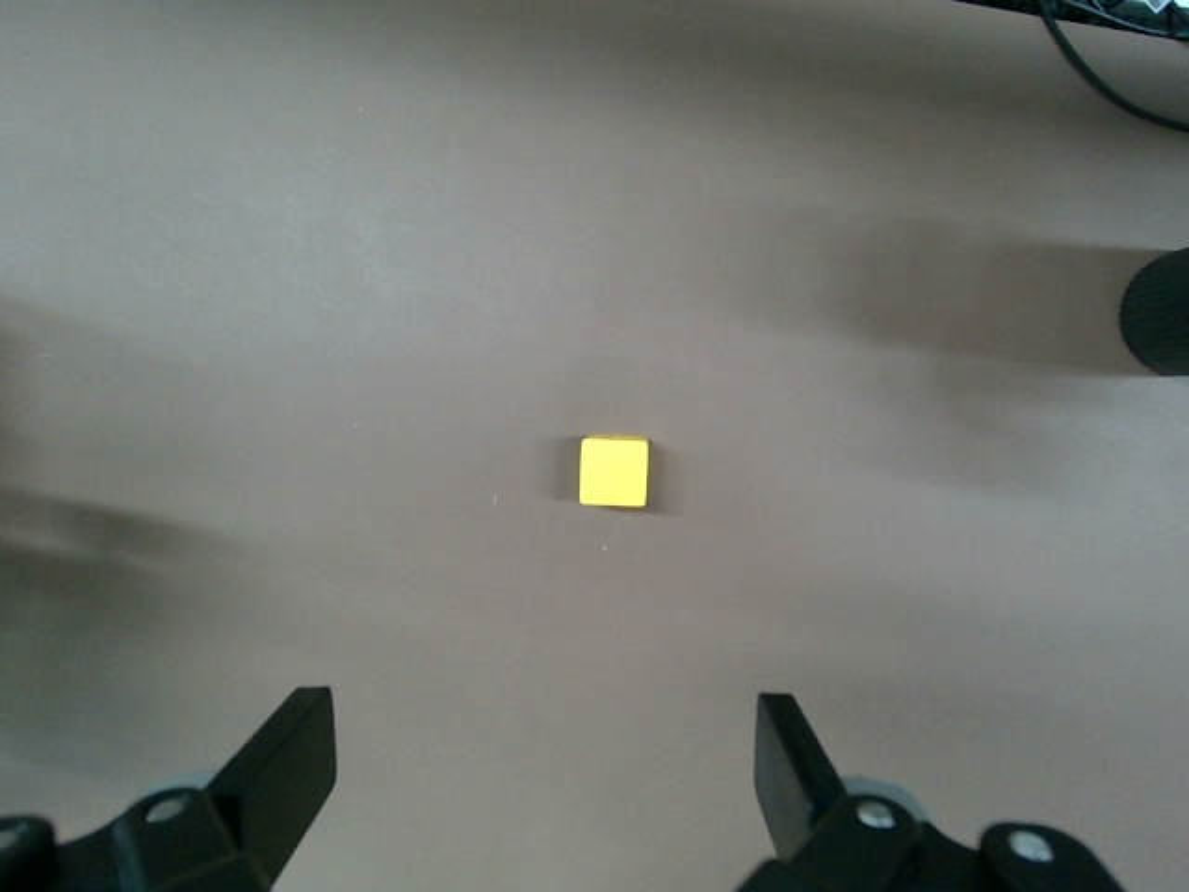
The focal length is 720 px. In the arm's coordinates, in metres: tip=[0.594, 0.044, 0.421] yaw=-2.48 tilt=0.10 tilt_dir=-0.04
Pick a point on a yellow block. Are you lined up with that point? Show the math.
Yellow block: pixel (614, 469)
Going straight down, the gripper lands at: (617, 503)
Offset right in the picture ≈ -0.002 m
Offset up in the picture ≈ 0.025 m
Picture right, in the arm's axes = (cos(yaw), sin(yaw)) = (cos(-2.48), sin(-2.48)) = (-0.789, -0.614)
Picture up, in the arm's axes = (-sin(yaw), cos(yaw)) = (0.614, -0.789)
Move = offset right · picture right + offset up · picture up = -0.002 · (-0.789, -0.614) + 0.025 · (0.614, -0.789) = (0.017, -0.018) m
Goal = tip + move = (0.594, 0.044) + (0.017, -0.018) = (0.611, 0.026) m
Length of the move = √(0.017² + (-0.018)²) = 0.025 m
Lined up (within 0.02 m)? 0.025 ≥ 0.02, so no
